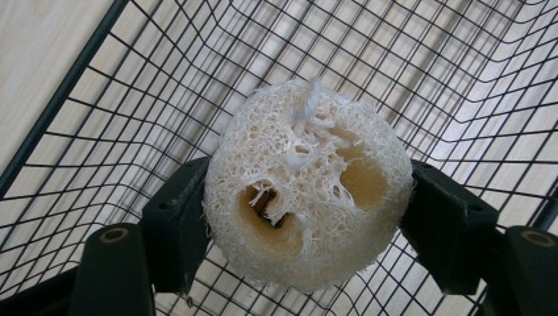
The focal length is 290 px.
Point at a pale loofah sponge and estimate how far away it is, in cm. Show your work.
Pixel: (308, 181)
Edges: (259, 282), (349, 101)
Size in pixels = √((349 − 259)² + (282 − 101)²) = 202 px
Physical size ≈ 5.2 cm
Depth = focal length × physical size / size in pixels = 290 × 5.2 / 202 = 7.5 cm
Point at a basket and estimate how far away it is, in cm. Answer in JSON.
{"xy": [446, 62], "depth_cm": 16.4}
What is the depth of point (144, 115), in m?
0.163
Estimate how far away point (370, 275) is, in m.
0.165
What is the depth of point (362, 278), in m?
0.165
